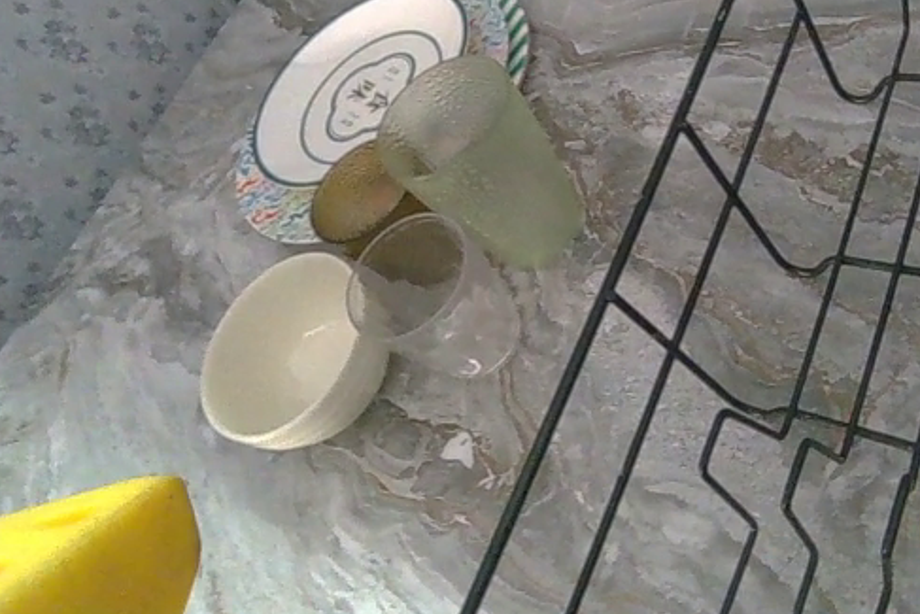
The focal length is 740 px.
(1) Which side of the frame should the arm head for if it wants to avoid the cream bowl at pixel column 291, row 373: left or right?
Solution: right
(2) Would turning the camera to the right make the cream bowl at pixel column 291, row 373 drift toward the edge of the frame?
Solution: yes
